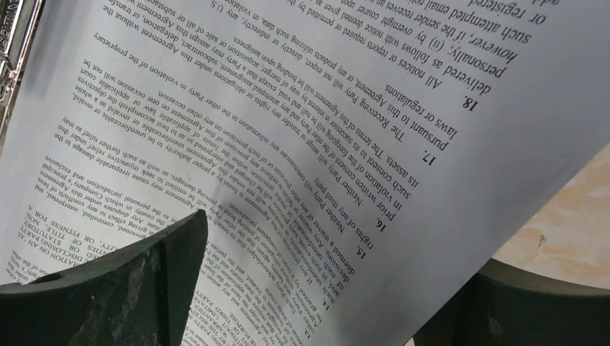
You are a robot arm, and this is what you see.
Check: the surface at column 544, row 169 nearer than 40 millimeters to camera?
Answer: No.
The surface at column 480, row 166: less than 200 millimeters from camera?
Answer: Yes.
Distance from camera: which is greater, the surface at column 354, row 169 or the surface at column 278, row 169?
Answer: Looks like the surface at column 278, row 169.
